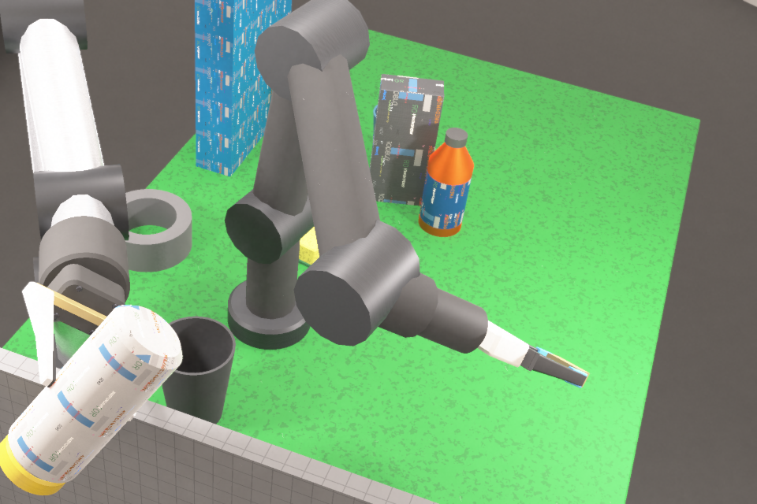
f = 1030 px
**Is the point at x=397, y=345 further back in the scene than the point at x=71, y=232?**
yes

**How far is the bottle located at x=446, y=186 to the box located at x=404, y=137? A rough figure will do.**
about 0.1 metres

**Checking: how far is the point at x=31, y=131 from my camera right now? A rough figure will do.**
about 1.0 metres

**How far are the cup located at x=201, y=356 and the point at x=31, y=131 from each other? A rough figure will do.**
about 0.3 metres

**What depth does the camera see the cup located at x=201, y=356 at? A rough figure will do.**
about 1.2 metres

**From the viewpoint of this shot, is the point at x=591, y=181 under 0.8 metres away?**
no

